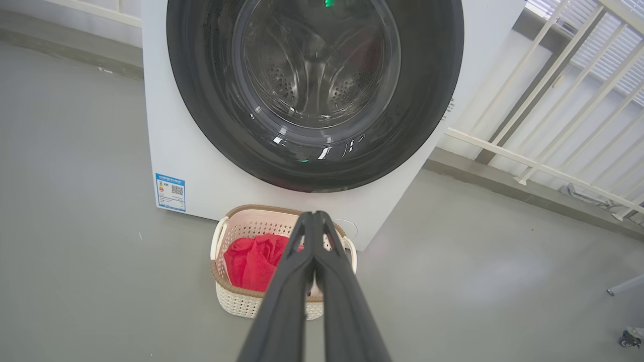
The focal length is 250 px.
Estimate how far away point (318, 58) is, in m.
0.458
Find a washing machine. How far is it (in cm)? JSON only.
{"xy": [309, 92], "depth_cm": 49.8}
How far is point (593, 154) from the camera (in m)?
1.494
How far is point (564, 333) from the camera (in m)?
0.714
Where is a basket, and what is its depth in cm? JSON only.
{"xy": [253, 220], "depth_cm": 59.9}
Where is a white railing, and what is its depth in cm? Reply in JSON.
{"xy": [582, 156], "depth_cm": 150.7}
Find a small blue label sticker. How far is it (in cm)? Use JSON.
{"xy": [171, 186], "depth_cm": 59.2}
